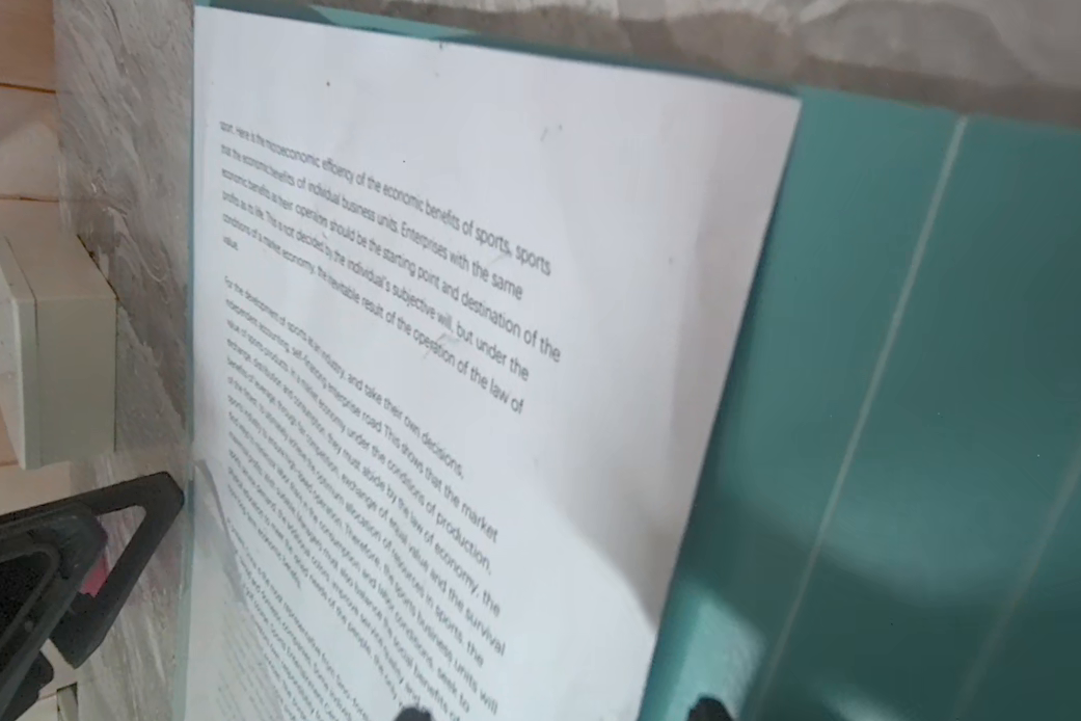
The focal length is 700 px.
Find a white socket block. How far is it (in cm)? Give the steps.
Position in the image: (51, 352)
Edges: (48, 236), (63, 461)
Apparent size = sqrt((63 - 48)^2 + (461 - 236)^2) = 225 px
Physical size: about 11.0 cm
Distance from the camera = focal length * physical size / apparent size = 700 * 11.0 / 225 = 34.2 cm
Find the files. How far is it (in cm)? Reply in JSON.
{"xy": [456, 277], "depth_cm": 13.6}
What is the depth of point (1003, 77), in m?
0.07
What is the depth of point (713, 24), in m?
0.09
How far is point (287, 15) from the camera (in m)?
0.17
